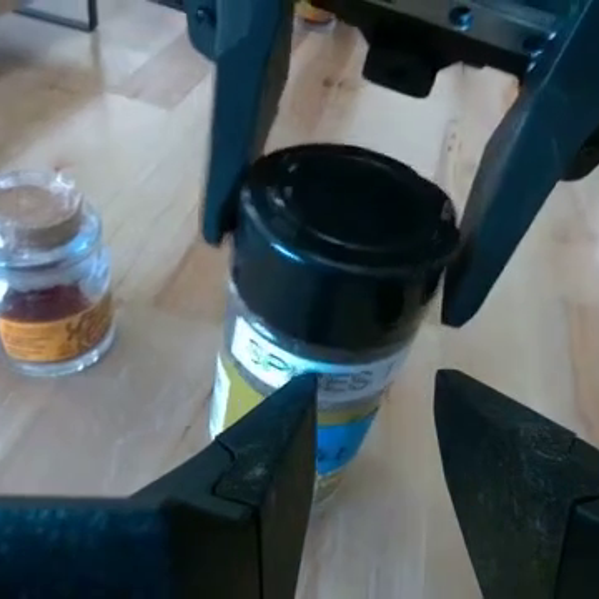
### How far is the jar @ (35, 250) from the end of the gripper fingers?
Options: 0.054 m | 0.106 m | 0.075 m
0.106 m

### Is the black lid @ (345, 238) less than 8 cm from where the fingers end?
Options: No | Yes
Yes

